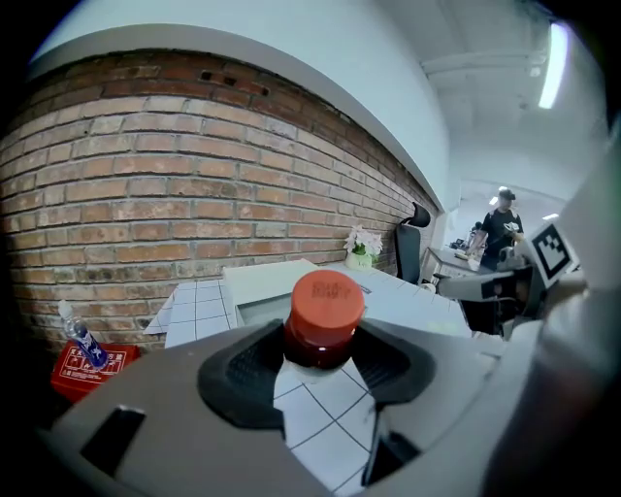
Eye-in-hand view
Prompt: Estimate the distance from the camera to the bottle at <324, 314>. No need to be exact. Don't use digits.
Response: Two inches

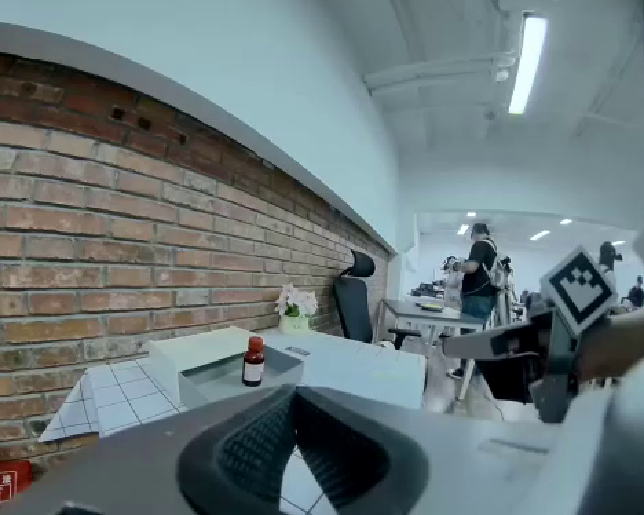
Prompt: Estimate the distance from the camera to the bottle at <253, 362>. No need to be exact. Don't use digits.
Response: Fifteen inches

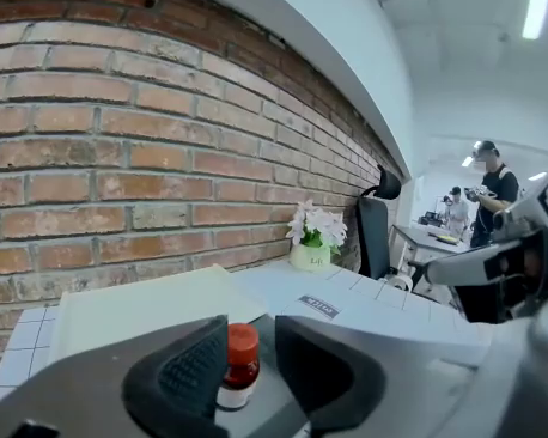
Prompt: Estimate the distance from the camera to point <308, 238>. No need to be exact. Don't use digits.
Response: Nineteen inches

